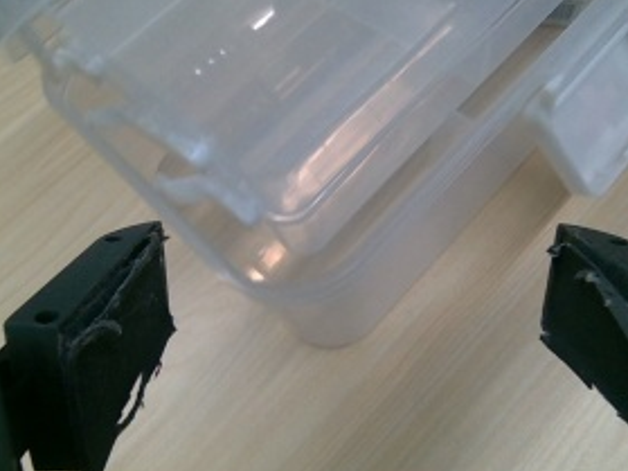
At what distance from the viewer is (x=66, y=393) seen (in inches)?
2.61

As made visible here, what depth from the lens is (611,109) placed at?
0.199 meters

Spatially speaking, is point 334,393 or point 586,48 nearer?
point 586,48

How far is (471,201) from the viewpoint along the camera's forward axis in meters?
0.260

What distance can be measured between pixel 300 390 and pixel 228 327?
5.2 cm

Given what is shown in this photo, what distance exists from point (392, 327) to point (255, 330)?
0.236 feet

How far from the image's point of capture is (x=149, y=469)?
9.44 inches

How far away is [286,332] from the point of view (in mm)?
256

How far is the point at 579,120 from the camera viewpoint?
0.632 ft

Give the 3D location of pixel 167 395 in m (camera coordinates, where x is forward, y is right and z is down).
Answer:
(0.254, -0.076, 0.083)

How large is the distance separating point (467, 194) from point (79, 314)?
22.2 centimetres

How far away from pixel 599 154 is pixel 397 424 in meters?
0.148

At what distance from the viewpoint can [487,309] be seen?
0.798 ft

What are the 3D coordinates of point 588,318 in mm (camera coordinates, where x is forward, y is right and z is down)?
(83, 47, 14)

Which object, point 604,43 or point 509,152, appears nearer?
point 604,43

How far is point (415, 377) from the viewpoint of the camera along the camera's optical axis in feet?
0.774

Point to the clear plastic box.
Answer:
(309, 100)

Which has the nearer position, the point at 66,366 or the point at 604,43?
the point at 66,366
